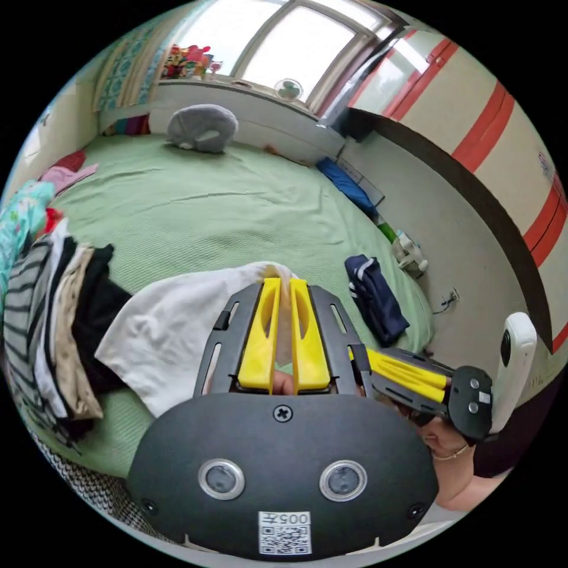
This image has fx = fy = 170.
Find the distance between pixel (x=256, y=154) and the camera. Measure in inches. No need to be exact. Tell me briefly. The camera is separated from pixel (x=256, y=154) by 39 inches.
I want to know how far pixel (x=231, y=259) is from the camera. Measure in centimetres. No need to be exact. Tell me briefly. The range from the camera to pixel (x=231, y=259) is 42 centimetres.
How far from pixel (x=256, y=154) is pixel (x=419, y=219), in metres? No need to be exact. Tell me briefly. The estimated distance from pixel (x=256, y=154) to pixel (x=419, y=219) is 1.32 metres.
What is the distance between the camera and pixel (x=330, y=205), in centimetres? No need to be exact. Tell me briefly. Pixel (x=330, y=205) has a depth from the camera of 90 centimetres.
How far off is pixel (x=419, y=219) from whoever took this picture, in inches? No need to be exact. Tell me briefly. The camera is separated from pixel (x=419, y=219) by 37 inches.
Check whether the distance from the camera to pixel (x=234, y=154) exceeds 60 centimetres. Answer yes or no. Yes
